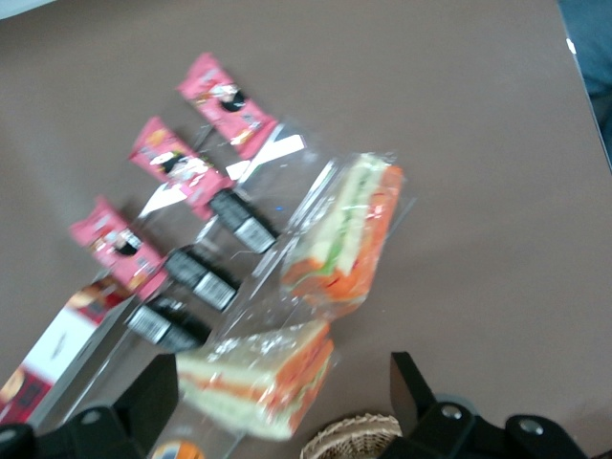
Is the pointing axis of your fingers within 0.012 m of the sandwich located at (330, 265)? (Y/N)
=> N
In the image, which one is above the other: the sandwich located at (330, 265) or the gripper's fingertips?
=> the sandwich located at (330, 265)
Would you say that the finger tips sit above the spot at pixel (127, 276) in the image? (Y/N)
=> N
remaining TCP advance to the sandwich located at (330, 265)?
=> 3.5 in
